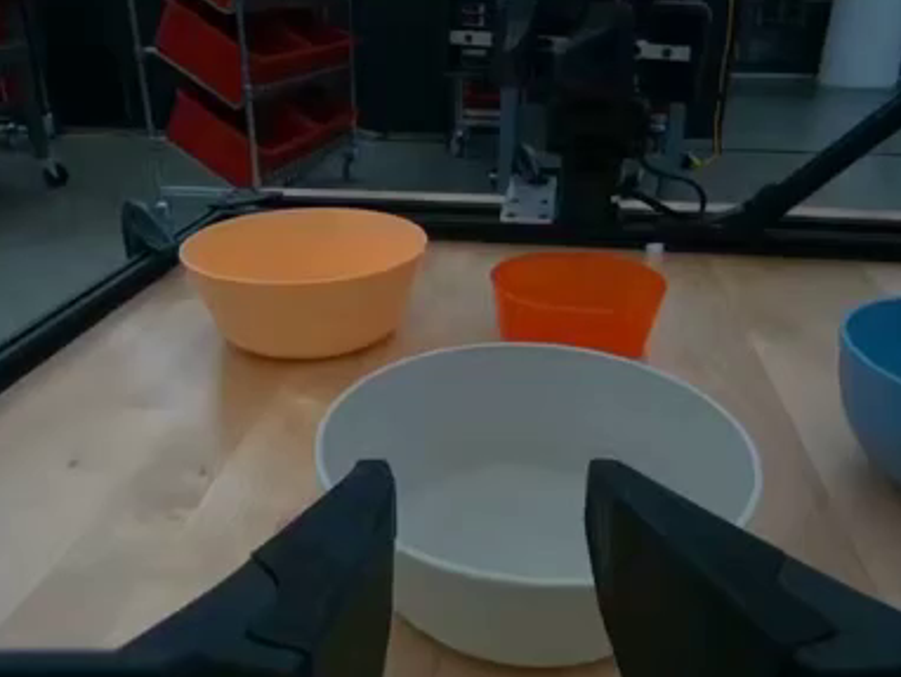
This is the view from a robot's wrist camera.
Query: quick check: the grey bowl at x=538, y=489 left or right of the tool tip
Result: right
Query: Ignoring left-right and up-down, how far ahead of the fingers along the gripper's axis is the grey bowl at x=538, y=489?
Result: About 0.228 metres.
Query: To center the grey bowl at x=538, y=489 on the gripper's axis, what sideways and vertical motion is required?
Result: Right by 0.041 metres, down by 0.127 metres.
